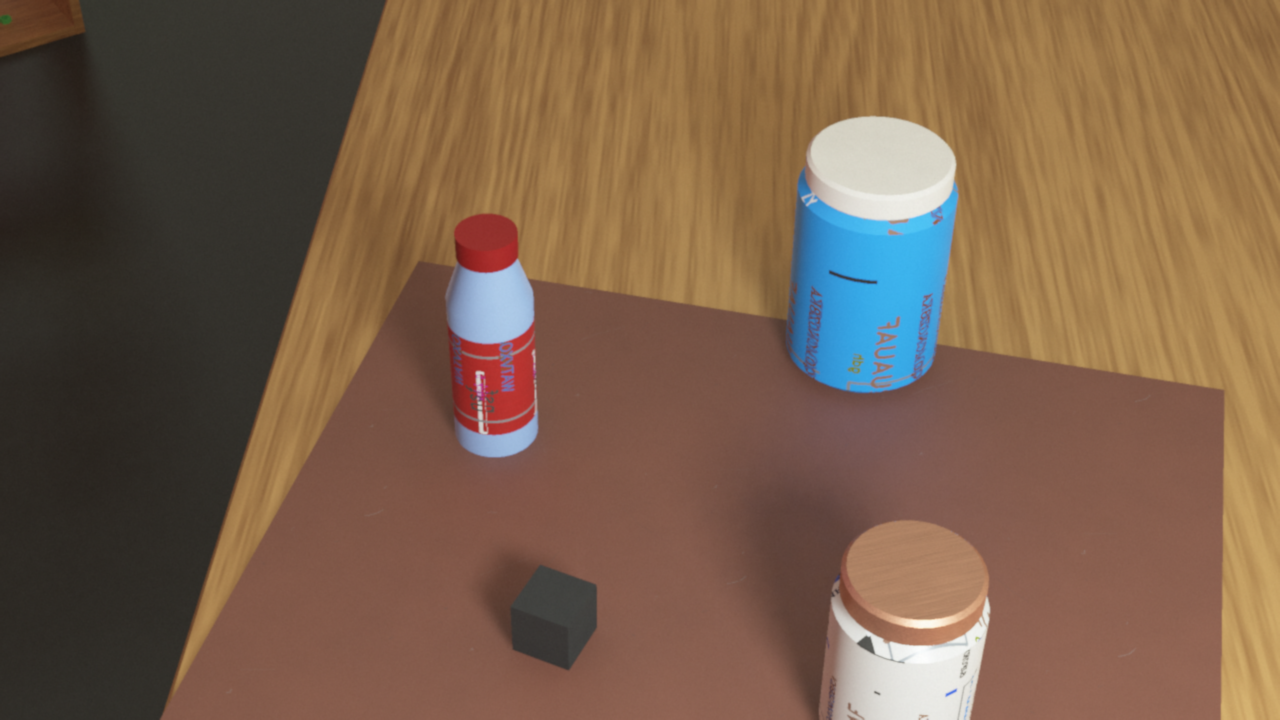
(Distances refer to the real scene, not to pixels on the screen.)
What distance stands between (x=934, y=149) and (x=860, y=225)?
0.195 ft

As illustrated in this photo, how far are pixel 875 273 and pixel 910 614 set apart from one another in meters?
0.240

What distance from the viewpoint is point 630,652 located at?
2.770 ft

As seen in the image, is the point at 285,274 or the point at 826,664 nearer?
the point at 826,664

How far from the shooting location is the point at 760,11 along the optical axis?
129.2 centimetres

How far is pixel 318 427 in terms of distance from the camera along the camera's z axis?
3.149 ft

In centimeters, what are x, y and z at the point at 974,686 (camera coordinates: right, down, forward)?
(13.9, 13.6, 77.5)

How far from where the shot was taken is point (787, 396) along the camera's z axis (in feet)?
3.216

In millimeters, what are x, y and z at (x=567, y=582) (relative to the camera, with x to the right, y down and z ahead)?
(-33, 100, 838)

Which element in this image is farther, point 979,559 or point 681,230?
point 681,230

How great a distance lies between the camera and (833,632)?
0.764 m

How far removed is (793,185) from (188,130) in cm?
131.7

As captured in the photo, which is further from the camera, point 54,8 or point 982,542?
point 54,8

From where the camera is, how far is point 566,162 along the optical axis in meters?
1.148

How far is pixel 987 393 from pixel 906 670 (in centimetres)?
27.4

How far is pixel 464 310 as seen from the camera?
887 mm

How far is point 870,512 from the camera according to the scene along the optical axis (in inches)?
36.00
